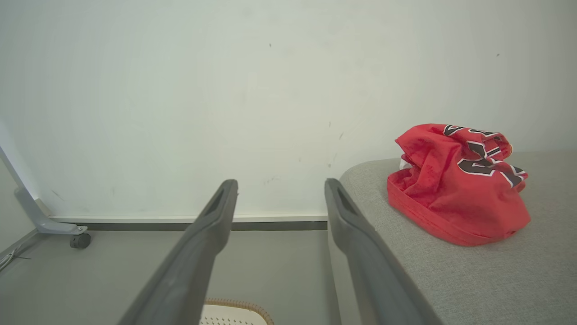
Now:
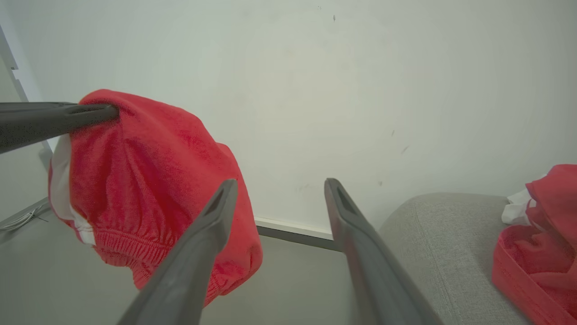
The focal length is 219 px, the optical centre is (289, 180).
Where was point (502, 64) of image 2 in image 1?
[391, 65]
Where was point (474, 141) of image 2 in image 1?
[385, 122]
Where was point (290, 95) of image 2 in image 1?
[245, 106]
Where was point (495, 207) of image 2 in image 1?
[397, 163]
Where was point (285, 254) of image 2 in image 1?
[263, 241]
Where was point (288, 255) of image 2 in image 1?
[265, 241]
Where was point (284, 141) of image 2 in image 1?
[246, 144]
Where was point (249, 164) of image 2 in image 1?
[219, 168]
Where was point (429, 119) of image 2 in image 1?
[351, 111]
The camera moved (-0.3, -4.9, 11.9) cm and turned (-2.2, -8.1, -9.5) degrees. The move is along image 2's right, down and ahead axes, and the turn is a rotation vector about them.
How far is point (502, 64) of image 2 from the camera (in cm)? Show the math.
In image 1: (391, 65)
Lens distortion: too large to triangulate
Depth ≈ 35.9 cm
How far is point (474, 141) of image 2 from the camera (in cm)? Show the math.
In image 1: (385, 122)
Lens distortion: too large to triangulate
Depth ≈ 42.9 cm
